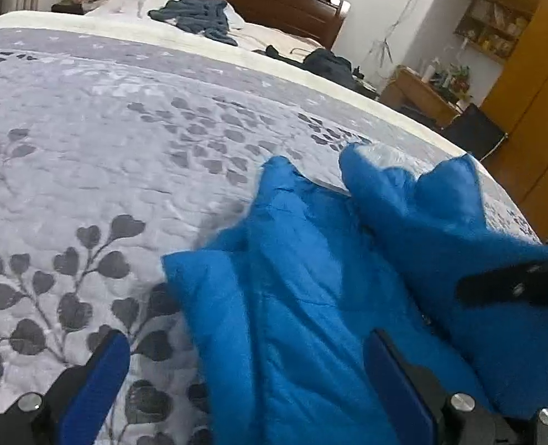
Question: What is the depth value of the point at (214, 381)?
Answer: 15.1 centimeters

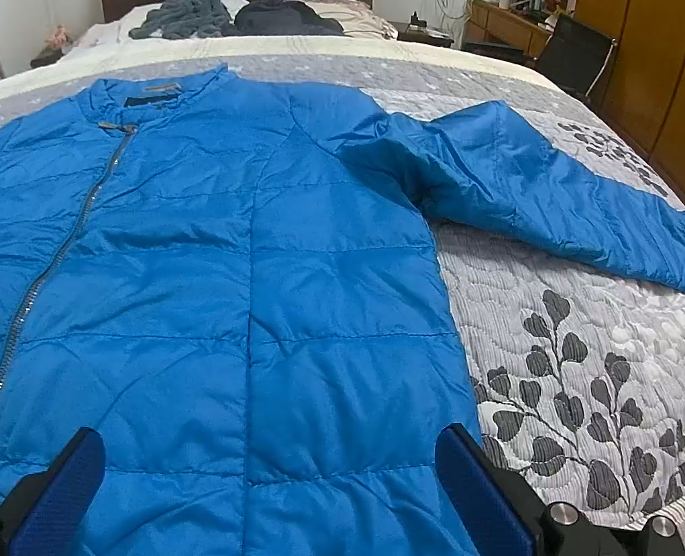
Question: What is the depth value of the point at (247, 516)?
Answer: 13.2 centimeters

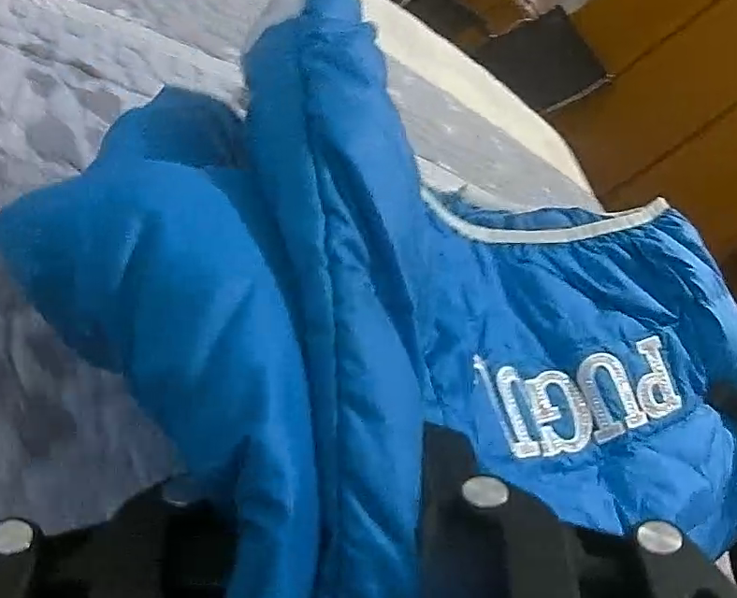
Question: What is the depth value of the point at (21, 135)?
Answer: 20.5 centimeters

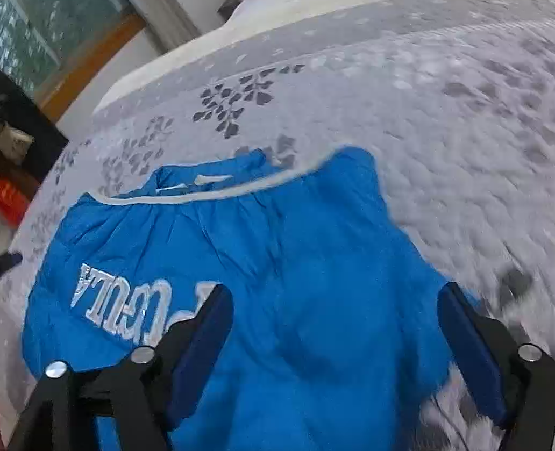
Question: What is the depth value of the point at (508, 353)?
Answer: 6.7 centimeters

